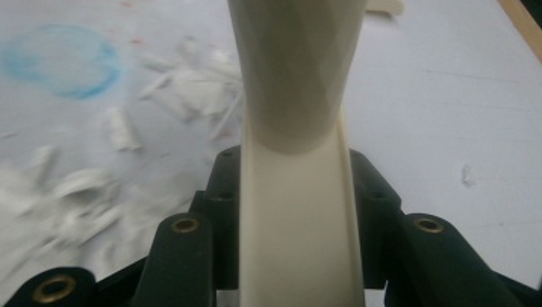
In this photo, of pixel (235, 109) and pixel (133, 189), the one closer to the camera is pixel (133, 189).
The distance from the camera to pixel (533, 164) is 9.3 inches.
The direct distance between pixel (355, 126) and pixel (533, 164) works out to 5.7 inches.
Ranking pixel (355, 126) and pixel (94, 112) by depth, the farther comes out as pixel (355, 126).
Checking pixel (183, 194) against pixel (461, 21), the farther from the camera turns out to be pixel (461, 21).
As the crow flies, pixel (183, 194) to pixel (133, 189) is 0.8 inches.
